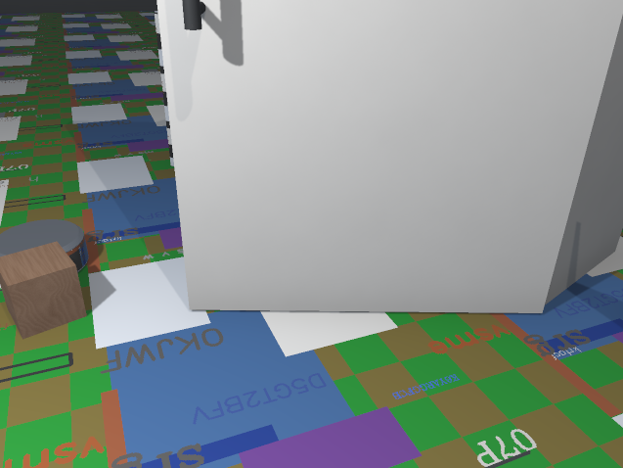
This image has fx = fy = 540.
sensor-to-block at [41, 289] distance - 0.444 m
deeper object, the surface at [160, 53] vs the surface at [158, 371] - the surface at [160, 53]
farther target (the surface at [143, 80], the surface at [364, 371]) - the surface at [143, 80]
the surface at [67, 39] camera range - 1.826 m
true distance the surface at [259, 35] to the block at [41, 289] - 0.269 m
the surface at [68, 109] distance from viewpoint - 1.070 m
